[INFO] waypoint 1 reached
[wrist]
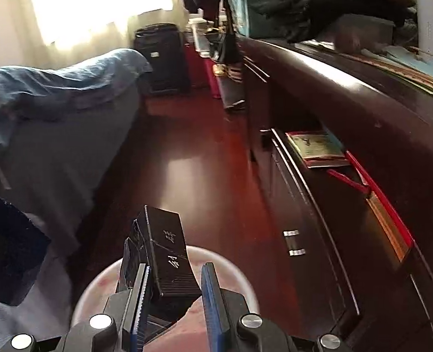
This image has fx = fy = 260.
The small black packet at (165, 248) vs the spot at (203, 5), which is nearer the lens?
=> small black packet at (165, 248)
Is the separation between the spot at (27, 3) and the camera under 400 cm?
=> Yes
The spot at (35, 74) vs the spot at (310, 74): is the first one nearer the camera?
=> No
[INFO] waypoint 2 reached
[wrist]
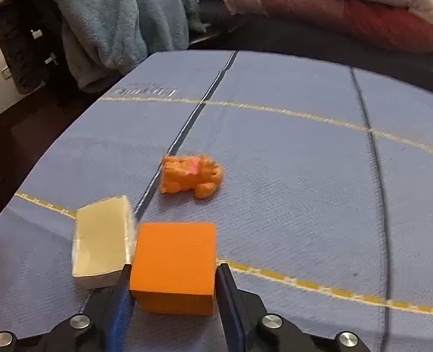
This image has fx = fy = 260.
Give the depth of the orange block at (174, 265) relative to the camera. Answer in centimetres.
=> 10.2
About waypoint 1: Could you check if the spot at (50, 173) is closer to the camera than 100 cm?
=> Yes
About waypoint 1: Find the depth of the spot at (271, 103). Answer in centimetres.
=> 74.6
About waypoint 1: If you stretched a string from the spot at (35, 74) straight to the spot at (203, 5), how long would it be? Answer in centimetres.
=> 104.5
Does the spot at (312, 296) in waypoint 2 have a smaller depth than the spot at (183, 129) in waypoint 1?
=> Yes
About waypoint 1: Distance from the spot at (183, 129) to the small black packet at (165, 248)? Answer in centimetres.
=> 172.7
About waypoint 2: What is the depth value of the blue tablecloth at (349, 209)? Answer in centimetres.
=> 16.0
